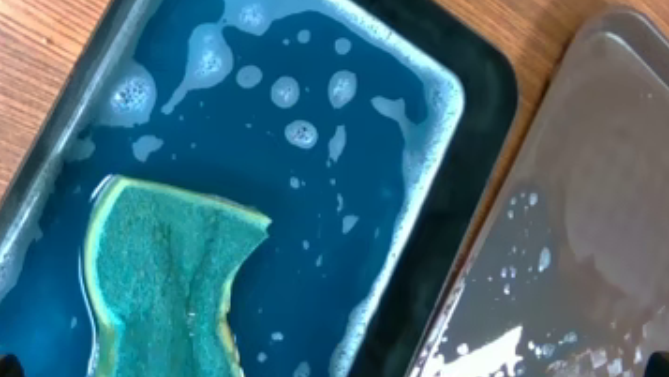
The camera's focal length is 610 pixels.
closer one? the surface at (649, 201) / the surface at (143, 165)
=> The surface at (143, 165).
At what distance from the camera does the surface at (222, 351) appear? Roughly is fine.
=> Around 26 centimeters.
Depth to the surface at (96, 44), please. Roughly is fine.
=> Around 25 centimeters.
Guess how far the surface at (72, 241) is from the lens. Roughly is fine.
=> Around 25 centimeters.
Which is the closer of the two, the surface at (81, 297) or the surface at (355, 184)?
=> The surface at (81, 297).
